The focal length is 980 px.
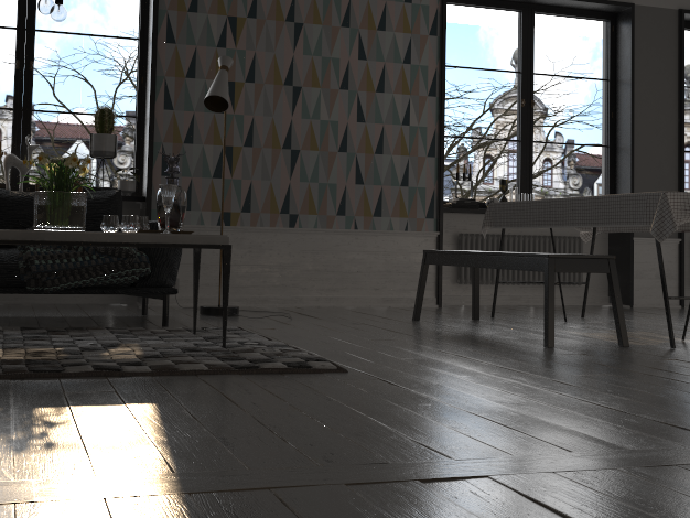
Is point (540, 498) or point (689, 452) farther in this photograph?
point (689, 452)

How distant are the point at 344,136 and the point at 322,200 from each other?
53 cm

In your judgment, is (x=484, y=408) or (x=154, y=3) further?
(x=154, y=3)

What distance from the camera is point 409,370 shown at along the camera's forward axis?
381cm

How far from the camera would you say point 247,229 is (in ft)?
23.8

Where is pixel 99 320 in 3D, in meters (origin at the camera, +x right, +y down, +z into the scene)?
(-1.44, 0.36, 5.76)

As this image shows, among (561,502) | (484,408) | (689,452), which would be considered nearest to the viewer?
(561,502)

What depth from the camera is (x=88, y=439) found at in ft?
7.78

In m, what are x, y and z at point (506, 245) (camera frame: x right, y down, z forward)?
(1.35, -0.12, 8.20)

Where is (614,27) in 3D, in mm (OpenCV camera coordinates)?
(2389, -2056, 8546)

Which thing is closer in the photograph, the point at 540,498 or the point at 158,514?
the point at 158,514

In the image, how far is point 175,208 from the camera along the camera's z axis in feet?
15.3

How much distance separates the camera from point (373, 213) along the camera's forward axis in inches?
300

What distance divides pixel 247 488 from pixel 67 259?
3566 millimetres

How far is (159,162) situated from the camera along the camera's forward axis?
7.06 metres

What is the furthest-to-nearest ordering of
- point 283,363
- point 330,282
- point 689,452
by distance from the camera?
point 330,282 > point 283,363 > point 689,452

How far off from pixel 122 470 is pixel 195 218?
5.19 metres

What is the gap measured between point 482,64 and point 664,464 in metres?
41.3

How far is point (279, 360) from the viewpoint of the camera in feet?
12.4

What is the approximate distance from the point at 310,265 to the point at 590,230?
6.83 ft

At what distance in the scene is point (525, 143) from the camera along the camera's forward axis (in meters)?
8.27

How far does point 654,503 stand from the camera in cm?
192

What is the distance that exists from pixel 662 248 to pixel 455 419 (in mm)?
6262
